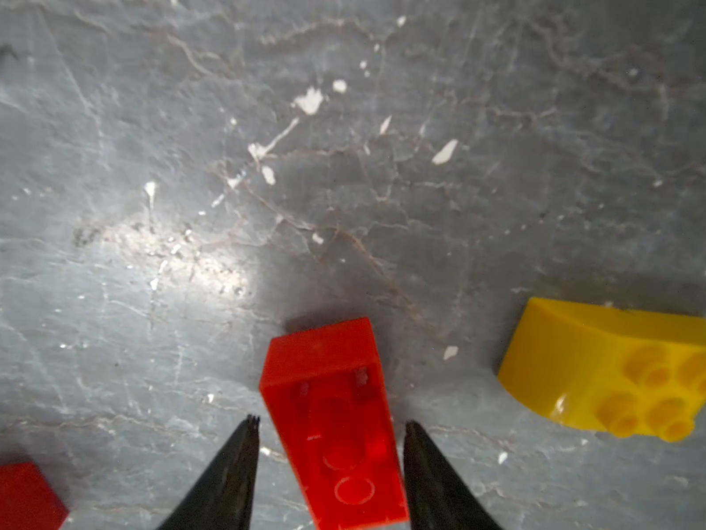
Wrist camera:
(1) I need the actual distance from the spot at (366, 465) to the spot at (338, 69), not the on-screen one. I need it in cm.
Solution: about 10.1 centimetres
(2) Where along the depth axis is the spot at (366, 465), counting from the camera? I need it in cm.
Solution: about 8.8 centimetres
(3) Determine the distance from the spot at (454, 458) to the spot at (429, 154). I need it in cm.
Solution: about 11.5 centimetres
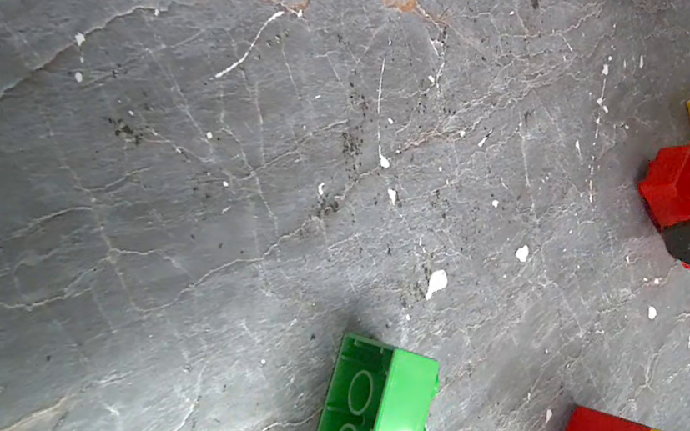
(4) I need the actual distance from the spot at (584, 318) to the spot at (253, 380), not the on-screen one. I need it in cm.
Solution: about 17.0 centimetres
(5) Where along the depth axis is the spot at (567, 144), counting from the camera? I need it in cm.
Solution: about 26.4 centimetres
(6) Determine the distance from the spot at (44, 208) to the spot at (567, 144). I need it in cm.
Solution: about 21.9 centimetres
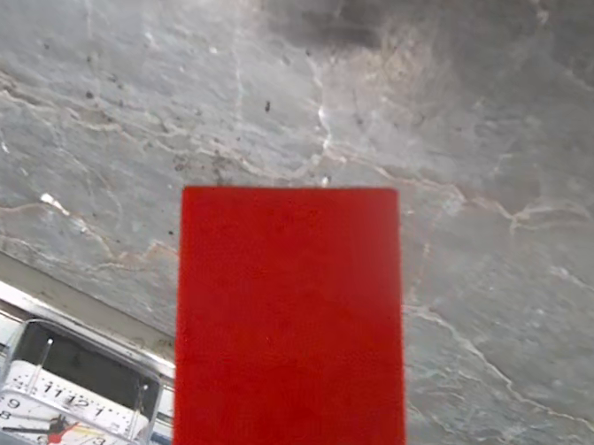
(7) I need the actual distance from the spot at (63, 289) to the spot at (7, 10), not the on-screen one. I need it in cm.
Solution: about 9.7 centimetres
(8) Where along the depth axis is the spot at (7, 10), counting from the camera? I need it in cm.
Solution: about 13.0 centimetres
(9) Determine the distance from the spot at (444, 379) to the spot at (287, 262). I need it in cm.
Solution: about 14.0 centimetres
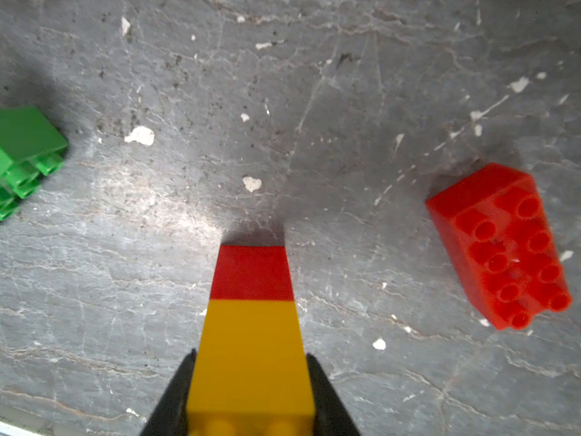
(10) I need the actual distance from the spot at (511, 3) to the spot at (559, 295), not the on-screen one. I need it in cm.
Solution: about 10.7 centimetres
(11) Where along the depth axis is the spot at (521, 76), counting from the camera? I need it in cm.
Solution: about 11.8 centimetres
(12) Determine the distance from the spot at (521, 76) to the spot at (557, 198). I need it in cm.
Solution: about 5.5 centimetres
